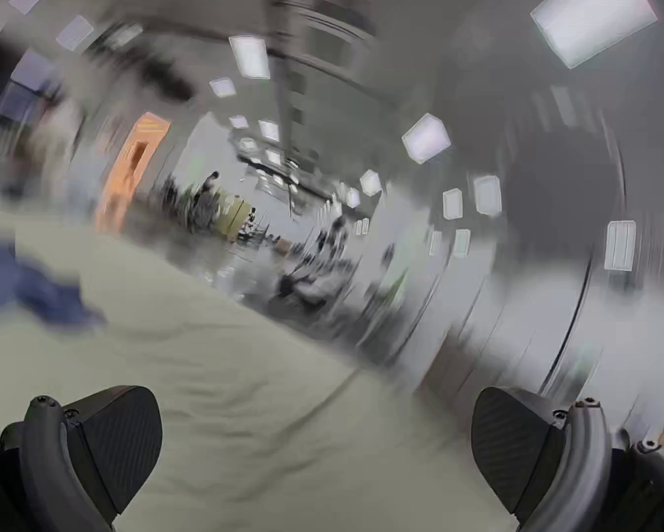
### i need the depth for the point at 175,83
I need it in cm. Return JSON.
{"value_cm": 538.0}

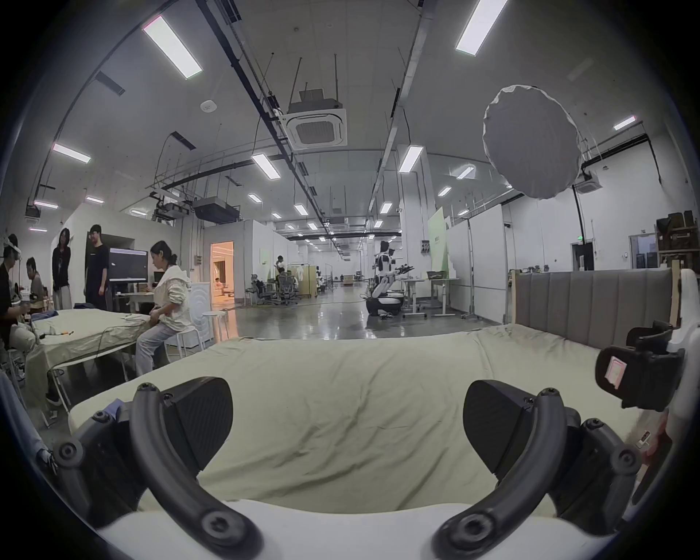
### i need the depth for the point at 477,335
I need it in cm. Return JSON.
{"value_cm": 106.2}

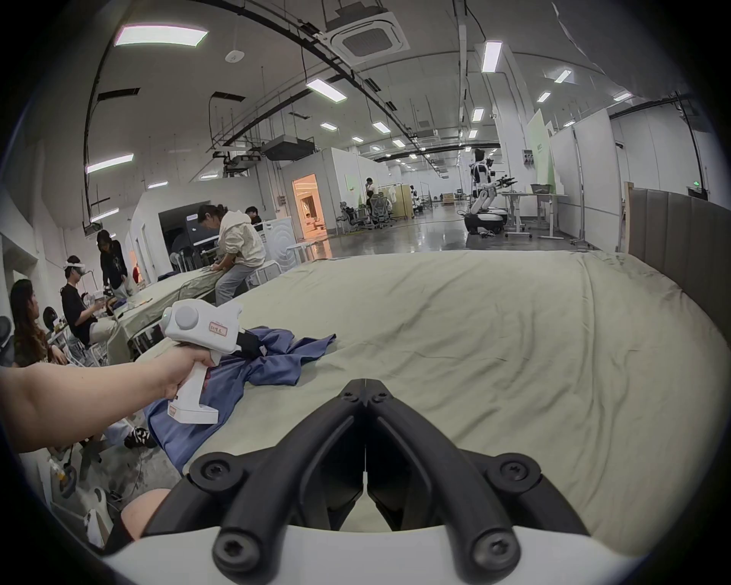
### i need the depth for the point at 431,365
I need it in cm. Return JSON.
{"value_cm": 33.2}

